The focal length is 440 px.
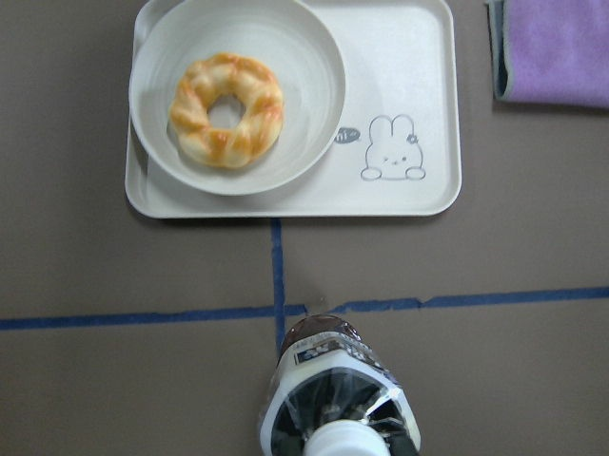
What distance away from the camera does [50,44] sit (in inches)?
17.40

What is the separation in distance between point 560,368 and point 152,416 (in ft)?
1.190

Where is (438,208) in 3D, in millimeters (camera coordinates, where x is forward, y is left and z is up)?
(401, -121, 17)

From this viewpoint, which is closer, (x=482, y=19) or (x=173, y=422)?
(x=173, y=422)

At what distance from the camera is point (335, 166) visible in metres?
0.416

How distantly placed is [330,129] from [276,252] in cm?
12.3

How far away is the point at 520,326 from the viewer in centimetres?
39.3

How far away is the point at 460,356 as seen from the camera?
39.0 cm

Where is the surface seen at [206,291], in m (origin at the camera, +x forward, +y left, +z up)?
(0.403, 0.091, -0.059)

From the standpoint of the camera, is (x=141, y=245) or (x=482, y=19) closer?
(x=141, y=245)

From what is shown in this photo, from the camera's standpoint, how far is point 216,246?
409 mm

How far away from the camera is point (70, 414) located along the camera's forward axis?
39.0 centimetres

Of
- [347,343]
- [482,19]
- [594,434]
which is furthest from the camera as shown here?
[482,19]

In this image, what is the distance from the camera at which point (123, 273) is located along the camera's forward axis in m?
0.407

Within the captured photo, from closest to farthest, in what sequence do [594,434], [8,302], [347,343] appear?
1. [347,343]
2. [594,434]
3. [8,302]

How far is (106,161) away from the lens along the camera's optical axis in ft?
1.387

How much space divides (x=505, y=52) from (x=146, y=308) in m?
0.413

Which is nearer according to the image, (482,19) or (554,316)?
(554,316)

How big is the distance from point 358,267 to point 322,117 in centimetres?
14.5

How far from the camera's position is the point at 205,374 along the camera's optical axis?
39.2cm

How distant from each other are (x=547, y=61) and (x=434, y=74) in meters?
0.103

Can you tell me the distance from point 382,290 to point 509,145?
18.4 centimetres

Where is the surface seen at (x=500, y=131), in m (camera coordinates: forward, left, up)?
(0.419, -0.185, 0.091)
